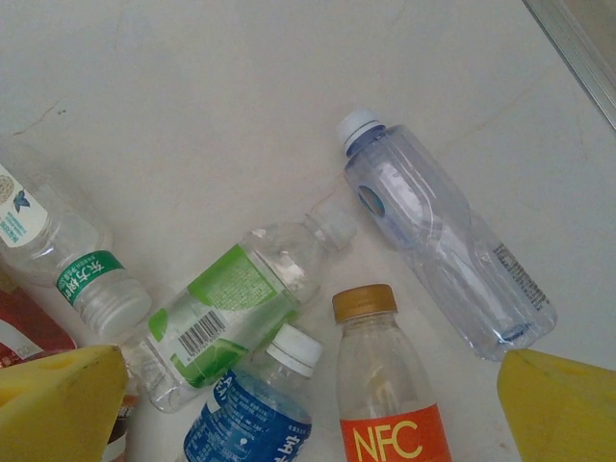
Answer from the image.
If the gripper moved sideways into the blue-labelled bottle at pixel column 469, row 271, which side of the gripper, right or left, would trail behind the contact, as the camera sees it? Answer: left
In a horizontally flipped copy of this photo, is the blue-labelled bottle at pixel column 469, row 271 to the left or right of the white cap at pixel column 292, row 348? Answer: left
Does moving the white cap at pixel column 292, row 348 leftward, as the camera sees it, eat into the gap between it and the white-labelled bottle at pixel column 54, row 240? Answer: yes
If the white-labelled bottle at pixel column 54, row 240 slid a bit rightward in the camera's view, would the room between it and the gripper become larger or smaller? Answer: smaller
